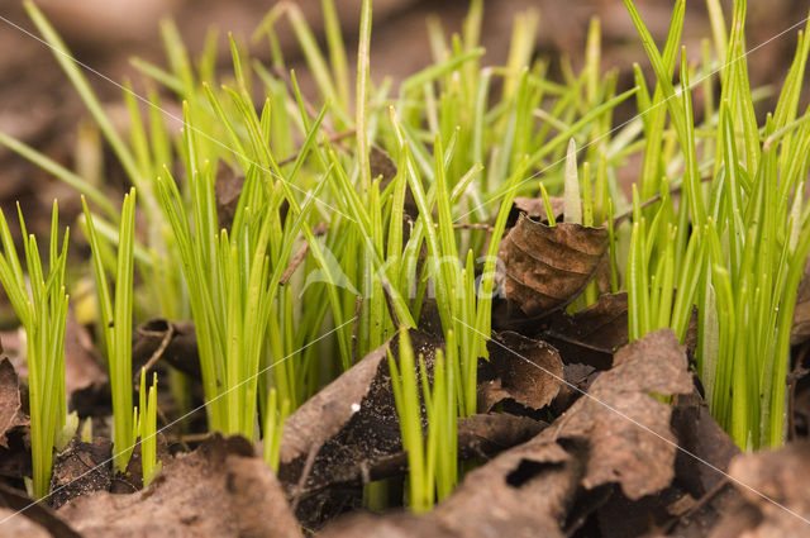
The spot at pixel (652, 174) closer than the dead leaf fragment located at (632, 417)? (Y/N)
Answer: N
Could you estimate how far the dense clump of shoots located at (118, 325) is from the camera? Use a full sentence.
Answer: In this image, the depth of the dense clump of shoots located at (118, 325) is roughly 11.4 inches.
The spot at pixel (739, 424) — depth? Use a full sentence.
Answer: From the viewpoint of this photo, the spot at pixel (739, 424) is 10.8 inches away.
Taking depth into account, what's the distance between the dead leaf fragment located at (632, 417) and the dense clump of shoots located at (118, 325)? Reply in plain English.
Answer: Straight-line distance, the dead leaf fragment located at (632, 417) to the dense clump of shoots located at (118, 325): 5.1 inches.
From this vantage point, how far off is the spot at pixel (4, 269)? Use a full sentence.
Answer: The spot at pixel (4, 269) sits 11.2 inches from the camera.
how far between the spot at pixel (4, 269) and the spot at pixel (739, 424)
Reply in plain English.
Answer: Straight-line distance, the spot at pixel (4, 269) to the spot at pixel (739, 424): 7.3 inches.
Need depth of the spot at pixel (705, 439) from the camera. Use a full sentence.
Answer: The depth of the spot at pixel (705, 439) is 10.5 inches.
